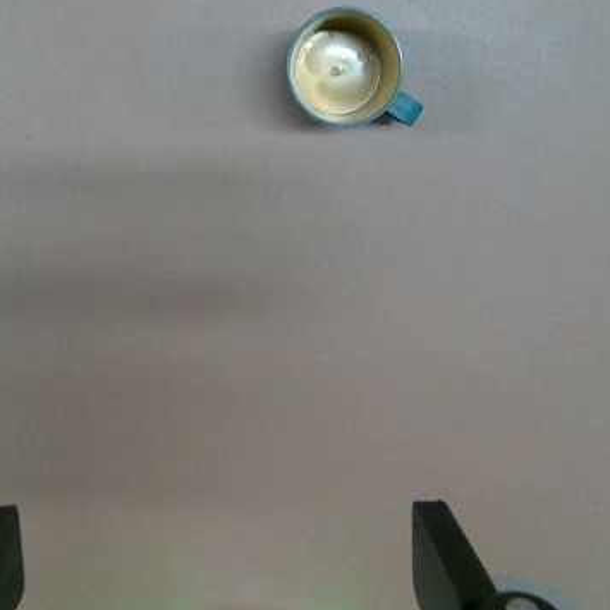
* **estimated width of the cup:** 9.2 centimeters.
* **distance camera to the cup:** 56.1 centimeters.
